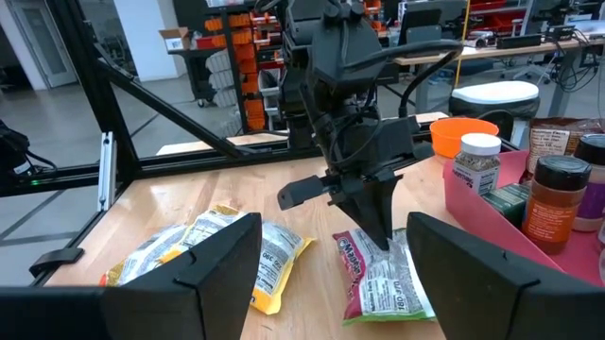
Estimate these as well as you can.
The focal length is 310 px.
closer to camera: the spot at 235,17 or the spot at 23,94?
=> the spot at 235,17
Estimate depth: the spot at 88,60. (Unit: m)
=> 0.52 m
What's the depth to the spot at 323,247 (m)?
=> 0.39 m
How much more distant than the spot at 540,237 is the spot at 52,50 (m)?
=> 4.88 m
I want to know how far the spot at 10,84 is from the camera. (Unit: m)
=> 5.24 m
